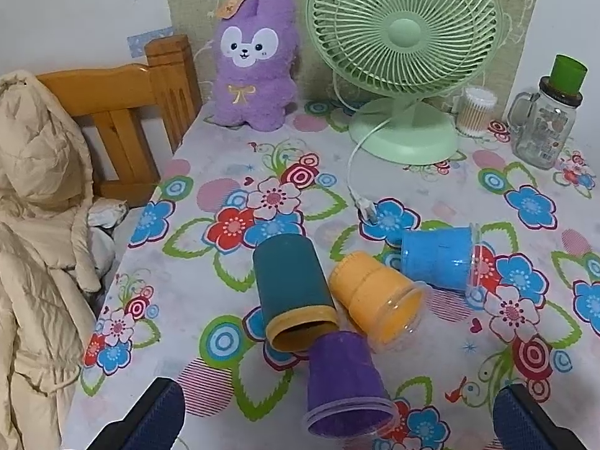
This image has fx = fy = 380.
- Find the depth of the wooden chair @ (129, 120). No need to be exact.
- 62 centimeters
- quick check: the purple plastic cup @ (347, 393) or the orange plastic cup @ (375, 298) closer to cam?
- The purple plastic cup
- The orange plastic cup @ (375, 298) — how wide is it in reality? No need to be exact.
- 6 centimeters
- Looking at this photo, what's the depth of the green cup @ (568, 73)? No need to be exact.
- 42 centimeters
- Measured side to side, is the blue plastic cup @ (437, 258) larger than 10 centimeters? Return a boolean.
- False
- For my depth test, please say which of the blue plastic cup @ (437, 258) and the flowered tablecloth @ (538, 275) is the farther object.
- The flowered tablecloth
